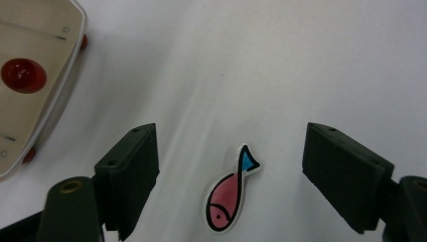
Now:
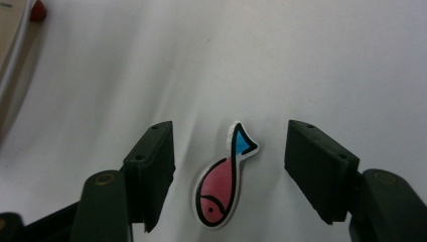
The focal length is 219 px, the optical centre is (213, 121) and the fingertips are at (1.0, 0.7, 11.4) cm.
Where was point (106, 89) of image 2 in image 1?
[133, 109]
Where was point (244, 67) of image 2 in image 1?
[251, 98]
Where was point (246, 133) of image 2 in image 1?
[251, 154]
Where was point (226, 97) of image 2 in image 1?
[235, 123]
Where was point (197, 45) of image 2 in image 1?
[213, 78]
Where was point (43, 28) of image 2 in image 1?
[84, 56]
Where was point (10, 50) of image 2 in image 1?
[61, 74]
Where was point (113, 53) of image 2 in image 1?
[141, 80]
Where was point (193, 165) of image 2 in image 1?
[205, 178]
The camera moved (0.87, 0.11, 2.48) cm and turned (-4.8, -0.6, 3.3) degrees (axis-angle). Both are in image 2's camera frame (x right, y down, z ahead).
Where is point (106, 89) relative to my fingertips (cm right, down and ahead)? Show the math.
In image 1: (133, 109)
Lens distortion: small
Corrected for the turn = (133, 109) rotated by (4.8, 0.6, -3.3) degrees = (134, 95)
Parallax in x = 134 - 106 = 28 px
Pixels from centre = 134 - 213 = -79 px
Depth = (focal length × move right - pixels from centre × move ahead) / parallax = (219 × 0.87 - (-79) × 2.48) / 28 = (190.53 - (-195.92)) / 28 = 386.45 / 28 = 13.8 cm
Right of the camera = (x - centre x) × depth / focal length = (106 - 213) × 13.8 / 219 = -6.7 cm
Down from the camera = (y - centre y) × depth / focal length = (89 - 121) × 13.8 / 219 = -2.0 cm
From the fingertips = (right, down, depth) - fingertips = (-6.7, -2.0, 13.8) - (1.0, 0.7, 11.4) = (-7.7, -2.7, 2.4) cm
Is that point where the fingertips would close? no
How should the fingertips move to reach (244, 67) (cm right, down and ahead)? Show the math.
In image 1: (251, 98)
Lens distortion: small
Corrected for the turn = (251, 98) rotated by (4.8, 0.6, -3.3) degrees = (252, 77)
Parallax in y = 77 - 67 = 10 px
Pixels from centre = 77 - 121 = -44 px
Depth = (focal length × move down - pixels from centre × move ahead) / parallax = (219 × 0.11 - (-44) × 2.48) / 10 = (24.09 - (-109.12)) / 10 = 133.21 / 10 = 13.3 cm
Right of the camera = (x - centre x) × depth / focal length = (244 - 213) × 13.3 / 219 = 1.9 cm
Down from the camera = (y - centre y) × depth / focal length = (67 - 121) × 13.3 / 219 = -3.3 cm
From the fingertips = (right, down, depth) - fingertips = (1.9, -3.3, 13.3) - (1.0, 0.7, 11.4) = (0.9, -4.0, 1.9) cm
Is that point where the fingertips would close? no
